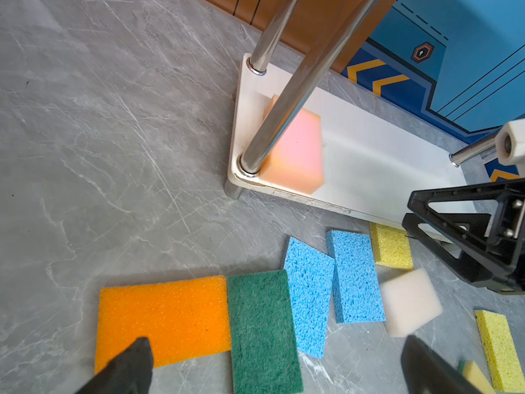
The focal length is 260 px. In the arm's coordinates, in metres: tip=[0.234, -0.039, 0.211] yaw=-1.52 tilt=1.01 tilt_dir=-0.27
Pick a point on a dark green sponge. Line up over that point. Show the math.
Dark green sponge: pixel (266, 367)
Where the gripper would land: (187, 347)
Error right in the picture ≈ 0.078 m
Error up in the picture ≈ -0.017 m
Picture right, in the arm's axes = (cos(yaw), sin(yaw)) = (cos(-1.52), sin(-1.52)) = (0.051, -0.999)
Picture up, in the arm's axes = (-sin(yaw), cos(yaw)) = (0.999, 0.051)
Move = error right × picture right + error up × picture up = 0.078 × (0.051, -0.999) + (-0.017) × (0.999, 0.051) = (-0.013, -0.079) m
Target = tip + move = (0.234, -0.039) + (-0.013, -0.079) = (0.221, -0.118) m
Length of the move = √((-0.013)² + (-0.079)²) = 0.080 m
Already lined up (within 0.02 m)? 0.080 ≥ 0.02, so no
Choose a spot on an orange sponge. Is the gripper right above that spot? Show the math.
Orange sponge: pixel (177, 312)
Where the gripper would land: (187, 347)
Error right in the picture ≈ -0.014 m
Error up in the picture ≈ 0.028 m
Picture right, in the arm's axes = (cos(yaw), sin(yaw)) = (cos(-1.52), sin(-1.52)) = (0.051, -0.999)
Picture up, in the arm's axes = (-sin(yaw), cos(yaw)) = (0.999, 0.051)
Move = error right × picture right + error up × picture up = -0.014 × (0.051, -0.999) + 0.028 × (0.999, 0.051) = (0.027, 0.015) m
Target = tip + move = (0.234, -0.039) + (0.027, 0.015) = (0.261, -0.024) m
Length of the move = √(0.027² + 0.015²) = 0.031 m
Lined up (within 0.02 m)? 0.031 ≥ 0.02, so no
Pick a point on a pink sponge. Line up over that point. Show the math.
Pink sponge: pixel (293, 163)
Where the gripper would land: (187, 347)
Error right in the picture ≈ 0.077 m
Error up in the picture ≈ 0.170 m
Picture right, in the arm's axes = (cos(yaw), sin(yaw)) = (cos(-1.52), sin(-1.52)) = (0.051, -0.999)
Picture up, in the arm's axes = (-sin(yaw), cos(yaw)) = (0.999, 0.051)
Move = error right × picture right + error up × picture up = 0.077 × (0.051, -0.999) + 0.170 × (0.999, 0.051) = (0.174, -0.068) m
Target = tip + move = (0.234, -0.039) + (0.174, -0.068) = (0.408, -0.107) m
Length of the move = √(0.174² + (-0.068)²) = 0.187 m
Already lined up (within 0.02 m)? 0.187 ≥ 0.02, so no
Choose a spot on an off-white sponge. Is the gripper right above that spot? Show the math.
Off-white sponge: pixel (413, 306)
Where the gripper would land: (187, 347)
Error right in the picture ≈ 0.322 m
Error up in the picture ≈ 0.046 m
Picture right, in the arm's axes = (cos(yaw), sin(yaw)) = (cos(-1.52), sin(-1.52)) = (0.051, -0.999)
Picture up, in the arm's axes = (-sin(yaw), cos(yaw)) = (0.999, 0.051)
Move = error right × picture right + error up × picture up = 0.322 × (0.051, -0.999) + 0.046 × (0.999, 0.051) = (0.062, -0.319) m
Target = tip + move = (0.234, -0.039) + (0.062, -0.319) = (0.296, -0.358) m
Length of the move = √(0.062² + (-0.319)²) = 0.325 m
Lined up (within 0.02 m)? 0.325 ≥ 0.02, so no
